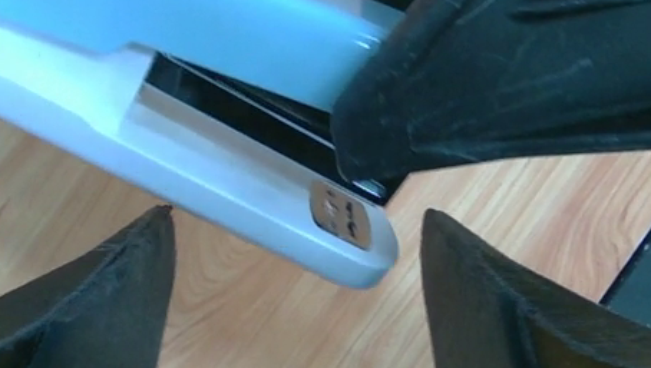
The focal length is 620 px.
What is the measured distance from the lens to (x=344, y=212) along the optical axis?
123 millimetres

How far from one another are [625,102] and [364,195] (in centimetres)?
5.0

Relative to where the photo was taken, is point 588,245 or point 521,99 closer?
point 521,99

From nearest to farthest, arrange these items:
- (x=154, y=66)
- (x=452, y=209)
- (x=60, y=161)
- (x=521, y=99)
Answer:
(x=521, y=99) → (x=154, y=66) → (x=60, y=161) → (x=452, y=209)

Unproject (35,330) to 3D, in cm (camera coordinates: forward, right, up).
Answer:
(7.7, -3.7, -1.8)

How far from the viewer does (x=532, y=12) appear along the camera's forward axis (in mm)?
91

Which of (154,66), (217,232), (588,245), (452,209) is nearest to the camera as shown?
(154,66)

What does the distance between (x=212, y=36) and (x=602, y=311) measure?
0.073m

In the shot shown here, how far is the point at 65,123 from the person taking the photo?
0.102 metres

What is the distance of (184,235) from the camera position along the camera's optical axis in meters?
0.258

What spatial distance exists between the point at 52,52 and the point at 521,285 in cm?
8.6

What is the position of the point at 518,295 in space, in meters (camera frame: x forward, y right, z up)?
(0.095, 0.029, -0.017)

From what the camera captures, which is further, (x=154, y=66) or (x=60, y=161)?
(x=60, y=161)

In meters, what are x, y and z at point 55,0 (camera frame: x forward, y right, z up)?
(0.096, -0.043, 0.029)

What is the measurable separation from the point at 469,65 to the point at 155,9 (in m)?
0.050

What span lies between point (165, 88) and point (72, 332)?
0.054m

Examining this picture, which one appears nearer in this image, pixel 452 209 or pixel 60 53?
pixel 60 53

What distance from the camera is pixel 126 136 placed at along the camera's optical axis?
0.104 metres

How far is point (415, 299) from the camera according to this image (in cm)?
28.9

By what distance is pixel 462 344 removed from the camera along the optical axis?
116mm

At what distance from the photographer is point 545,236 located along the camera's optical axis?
300 millimetres

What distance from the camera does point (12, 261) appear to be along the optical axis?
0.796 feet

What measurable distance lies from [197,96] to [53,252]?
0.157 meters
